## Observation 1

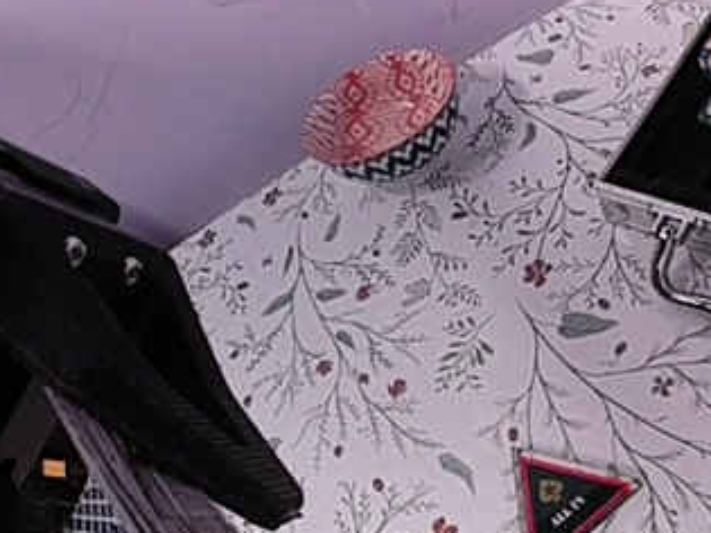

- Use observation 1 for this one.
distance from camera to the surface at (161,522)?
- 10.2 centimeters
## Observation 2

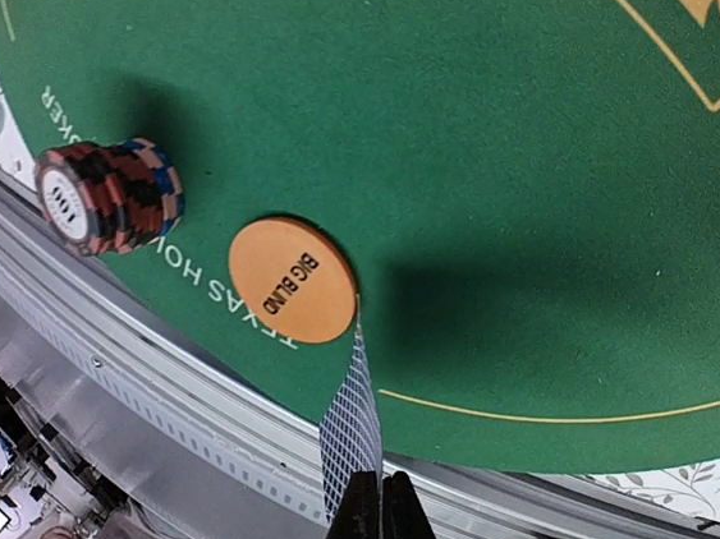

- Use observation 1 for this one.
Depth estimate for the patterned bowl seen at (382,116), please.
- 56.8 centimeters
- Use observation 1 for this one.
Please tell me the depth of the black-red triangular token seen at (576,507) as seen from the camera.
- 33.9 centimeters
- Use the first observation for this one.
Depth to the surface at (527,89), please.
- 54.7 centimeters
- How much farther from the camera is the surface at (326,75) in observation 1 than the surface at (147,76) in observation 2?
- 52.8 centimeters
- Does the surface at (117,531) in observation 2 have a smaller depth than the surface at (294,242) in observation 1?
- no
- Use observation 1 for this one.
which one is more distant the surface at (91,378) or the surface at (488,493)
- the surface at (488,493)
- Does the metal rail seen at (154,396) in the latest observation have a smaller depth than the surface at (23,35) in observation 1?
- yes
